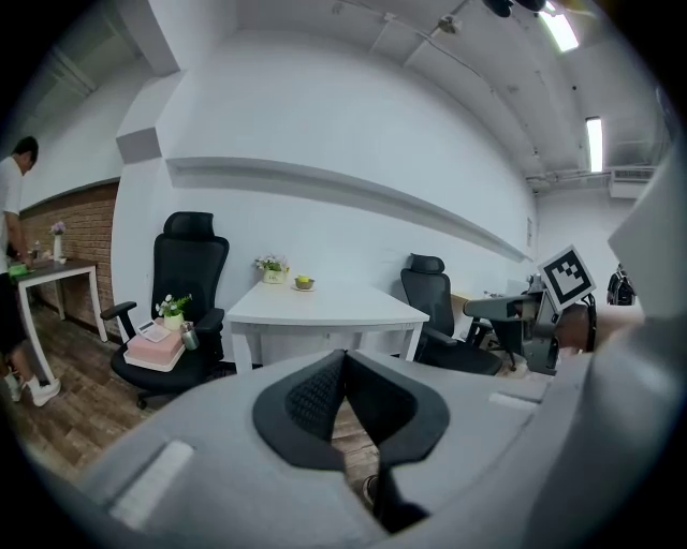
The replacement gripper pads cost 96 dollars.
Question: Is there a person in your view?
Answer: Yes, someone is standing at the left edge.

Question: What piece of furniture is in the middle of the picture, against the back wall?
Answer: A white table

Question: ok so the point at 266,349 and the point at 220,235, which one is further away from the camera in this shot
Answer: The point at 266,349

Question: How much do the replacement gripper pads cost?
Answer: 96 dollars

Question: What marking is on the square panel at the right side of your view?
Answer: A black and white square marker pattern

